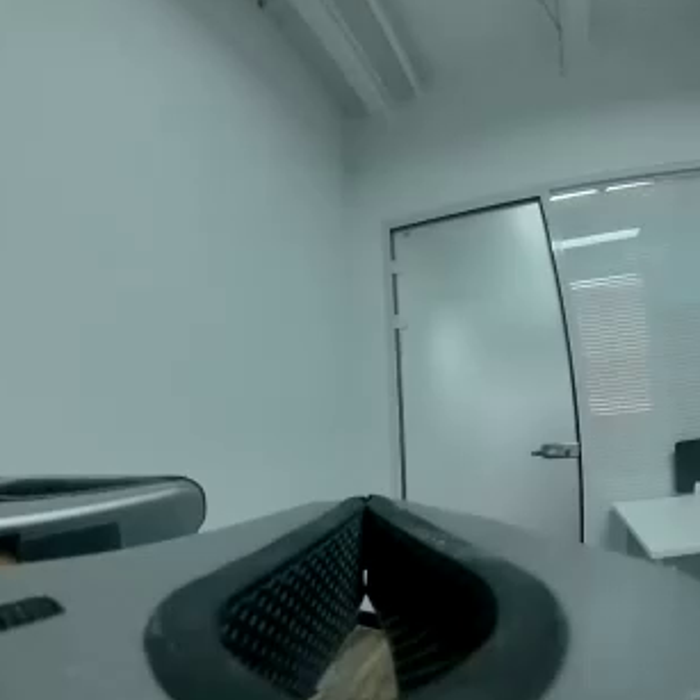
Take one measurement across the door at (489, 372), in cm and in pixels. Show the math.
Real span ≈ 88.4 cm
Edges: (395, 378), (570, 367)
Apparent span = √((570 − 395)² + (378 − 367)²) = 175 px
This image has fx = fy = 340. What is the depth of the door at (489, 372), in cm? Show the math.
Depth = focal length × real span / apparent span = 340 × 88.4 / 175 = 171.7 cm
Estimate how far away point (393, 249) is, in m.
2.018
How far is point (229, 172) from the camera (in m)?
1.270
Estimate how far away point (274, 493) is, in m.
1.222
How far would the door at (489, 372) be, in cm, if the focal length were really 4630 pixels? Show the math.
Depth = focal length × real span / apparent span = 4630 × 88.4 / 175 = 2338.8 cm
